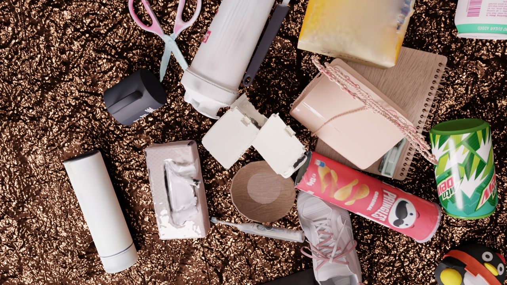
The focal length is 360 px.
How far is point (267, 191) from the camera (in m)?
0.641
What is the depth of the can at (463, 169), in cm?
57.7
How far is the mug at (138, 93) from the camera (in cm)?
60.8
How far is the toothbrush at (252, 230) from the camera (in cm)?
65.9
